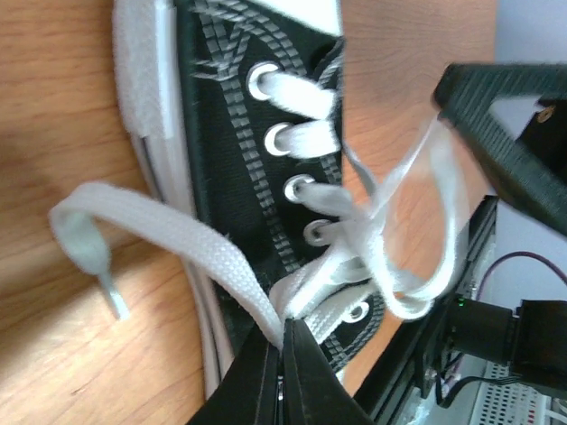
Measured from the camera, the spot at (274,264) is 116 millimetres away.
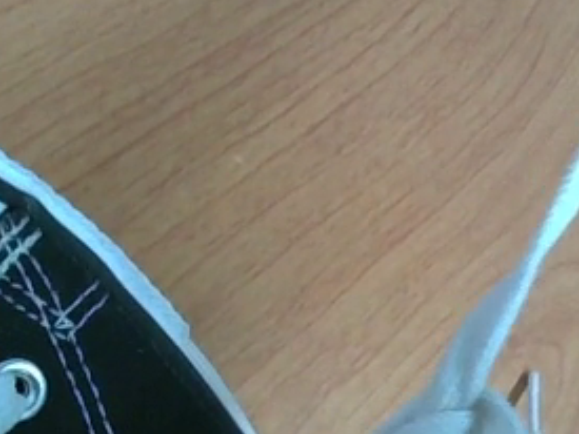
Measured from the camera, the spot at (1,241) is 137 millimetres away.
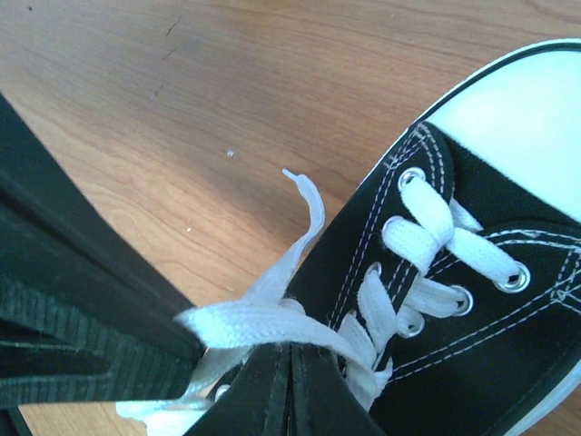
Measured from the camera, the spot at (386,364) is 97 millimetres away.
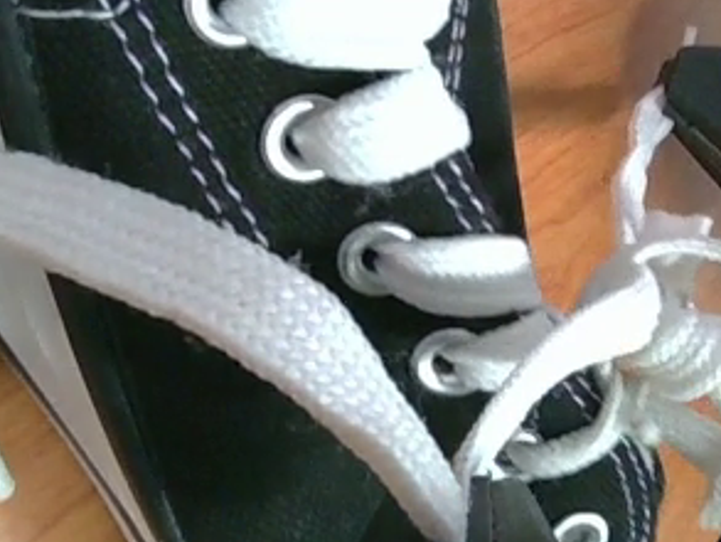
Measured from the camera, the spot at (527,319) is 115 millimetres away.
